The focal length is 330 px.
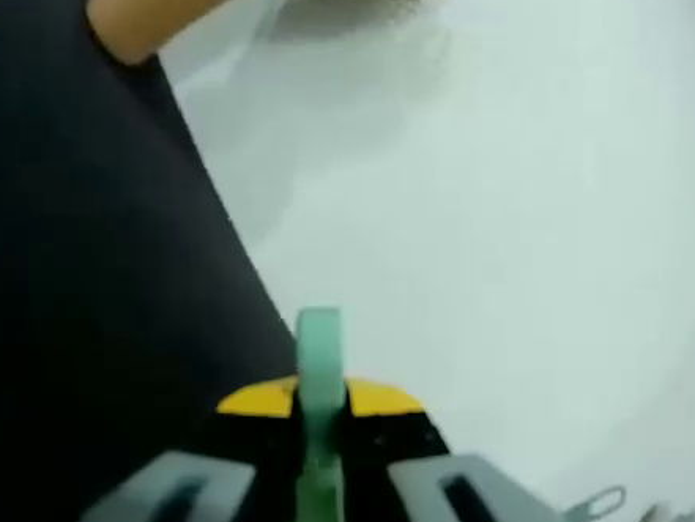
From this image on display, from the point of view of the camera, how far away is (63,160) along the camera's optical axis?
11.3cm

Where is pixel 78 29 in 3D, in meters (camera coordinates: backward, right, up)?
(-0.134, -0.194, 0.162)

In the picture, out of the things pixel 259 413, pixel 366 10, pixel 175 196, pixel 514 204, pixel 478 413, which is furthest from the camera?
pixel 478 413

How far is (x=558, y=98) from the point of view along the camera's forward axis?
330 mm

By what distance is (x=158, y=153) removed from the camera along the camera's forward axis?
22.4 centimetres

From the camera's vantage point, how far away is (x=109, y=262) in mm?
130

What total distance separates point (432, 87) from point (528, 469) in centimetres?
67.3

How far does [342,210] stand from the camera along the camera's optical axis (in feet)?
1.145

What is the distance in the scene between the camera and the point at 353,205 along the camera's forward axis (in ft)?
1.143

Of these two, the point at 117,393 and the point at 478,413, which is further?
the point at 478,413

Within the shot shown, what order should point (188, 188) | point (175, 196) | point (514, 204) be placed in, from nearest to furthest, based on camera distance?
point (175, 196) < point (188, 188) < point (514, 204)

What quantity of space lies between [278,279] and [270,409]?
0.279 meters

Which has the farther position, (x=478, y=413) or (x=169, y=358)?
(x=478, y=413)

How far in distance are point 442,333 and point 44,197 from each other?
399 mm

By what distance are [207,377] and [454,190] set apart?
0.305 m

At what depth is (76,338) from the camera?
3.66 inches

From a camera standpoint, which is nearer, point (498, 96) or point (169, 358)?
point (169, 358)

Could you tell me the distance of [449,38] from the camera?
0.309 m

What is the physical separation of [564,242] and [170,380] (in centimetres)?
45.0

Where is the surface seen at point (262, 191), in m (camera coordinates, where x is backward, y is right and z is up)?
(-0.339, -0.090, 0.073)

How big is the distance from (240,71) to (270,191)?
14.1cm

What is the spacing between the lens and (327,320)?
0.091m

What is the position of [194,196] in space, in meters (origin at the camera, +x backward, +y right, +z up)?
(-0.265, -0.134, 0.055)
